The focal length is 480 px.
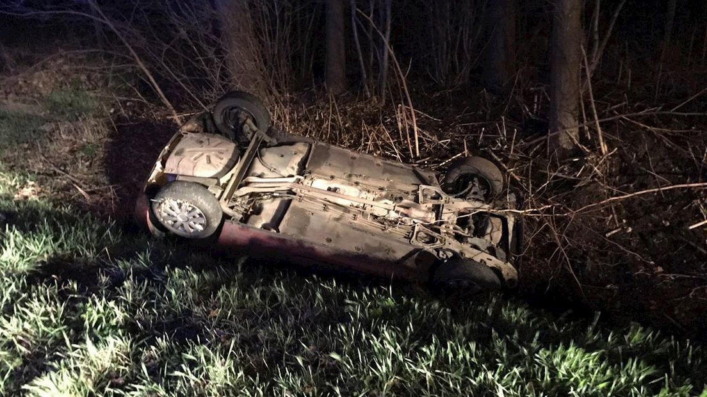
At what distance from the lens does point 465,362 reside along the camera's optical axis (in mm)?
2867

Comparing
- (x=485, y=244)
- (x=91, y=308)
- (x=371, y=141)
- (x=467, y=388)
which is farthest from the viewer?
(x=371, y=141)

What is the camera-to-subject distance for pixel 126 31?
8062mm

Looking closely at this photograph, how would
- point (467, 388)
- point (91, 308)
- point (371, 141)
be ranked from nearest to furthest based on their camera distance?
1. point (467, 388)
2. point (91, 308)
3. point (371, 141)

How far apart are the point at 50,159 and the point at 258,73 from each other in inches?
123

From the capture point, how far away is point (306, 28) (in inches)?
325

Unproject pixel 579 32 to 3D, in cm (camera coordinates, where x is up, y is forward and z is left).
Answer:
(187, 542, -255)

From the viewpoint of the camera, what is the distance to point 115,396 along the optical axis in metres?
2.80

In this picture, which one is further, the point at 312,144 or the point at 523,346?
the point at 312,144

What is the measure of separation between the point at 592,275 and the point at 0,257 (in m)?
5.50

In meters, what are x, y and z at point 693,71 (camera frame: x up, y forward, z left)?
(1.69, 6.38, -4.51)

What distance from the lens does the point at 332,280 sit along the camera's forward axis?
4.09m

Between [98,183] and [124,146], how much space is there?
89 cm

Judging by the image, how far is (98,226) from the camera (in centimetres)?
473

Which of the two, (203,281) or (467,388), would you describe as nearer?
(467,388)

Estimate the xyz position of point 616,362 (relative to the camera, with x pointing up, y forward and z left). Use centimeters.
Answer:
(-100, 293, -160)

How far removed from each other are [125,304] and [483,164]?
3.63 meters

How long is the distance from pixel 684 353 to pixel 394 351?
6.32 ft

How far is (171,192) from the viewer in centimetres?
436

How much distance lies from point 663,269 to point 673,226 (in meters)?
0.49

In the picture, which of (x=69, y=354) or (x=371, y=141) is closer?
(x=69, y=354)

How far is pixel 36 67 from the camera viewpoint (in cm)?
881

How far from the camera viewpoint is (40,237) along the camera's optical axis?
167 inches
